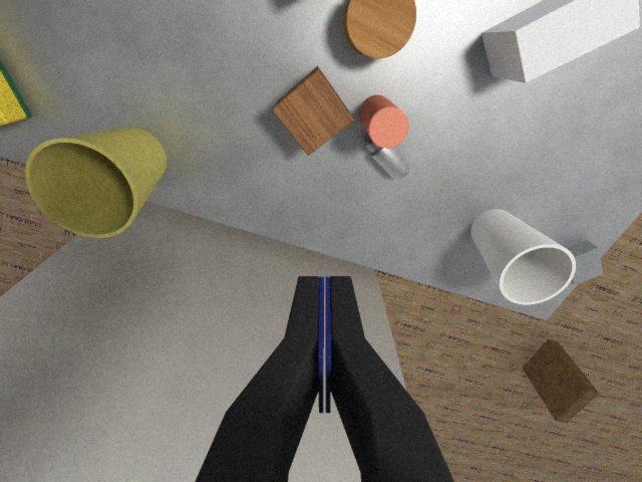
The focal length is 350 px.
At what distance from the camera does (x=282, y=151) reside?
35.3 cm

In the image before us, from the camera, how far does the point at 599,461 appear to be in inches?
78.33

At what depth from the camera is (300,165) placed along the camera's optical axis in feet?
1.182

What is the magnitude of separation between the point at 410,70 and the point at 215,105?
183 millimetres

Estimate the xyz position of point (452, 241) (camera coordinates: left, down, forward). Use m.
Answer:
(-0.153, 0.001, 0.407)

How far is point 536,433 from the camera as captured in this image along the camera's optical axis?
1.850 m

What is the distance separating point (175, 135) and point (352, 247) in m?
0.221

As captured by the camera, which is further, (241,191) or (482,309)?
(482,309)

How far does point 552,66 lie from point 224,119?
27.7cm

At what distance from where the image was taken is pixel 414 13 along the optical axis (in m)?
0.263

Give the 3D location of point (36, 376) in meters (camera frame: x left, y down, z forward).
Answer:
(0.432, 0.205, 0.535)

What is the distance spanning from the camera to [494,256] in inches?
13.15

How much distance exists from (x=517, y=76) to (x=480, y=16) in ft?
0.220

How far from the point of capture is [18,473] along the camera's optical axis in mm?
434

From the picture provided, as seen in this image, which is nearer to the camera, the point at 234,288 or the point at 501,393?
the point at 234,288

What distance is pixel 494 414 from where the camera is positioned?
1.765m

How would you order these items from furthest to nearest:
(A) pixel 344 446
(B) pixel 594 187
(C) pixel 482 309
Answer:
(C) pixel 482 309 → (A) pixel 344 446 → (B) pixel 594 187
